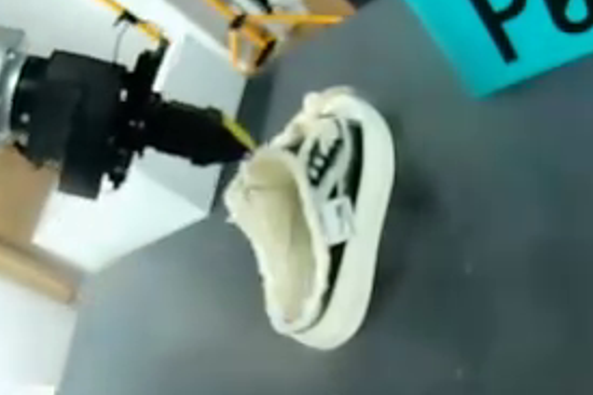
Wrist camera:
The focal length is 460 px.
Operator: Grasp planning: width of the shoe near <307, 199>, in millimeters?
Robot: Around 140 millimetres, I'd say.
Operator: Say the depth of the shoe near <307, 199>. In millimeters, please.
Robot: The camera is 341 millimetres from the shoe near <307, 199>.
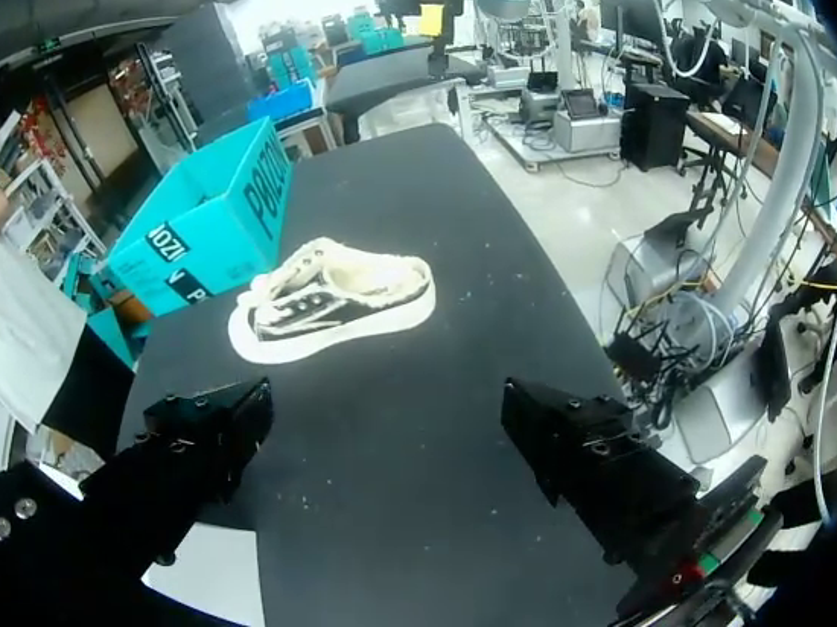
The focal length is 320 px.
Operator: Say the depth of the shoe near <337, 292>. In millimeters, please.
Robot: The camera is 309 millimetres from the shoe near <337, 292>.
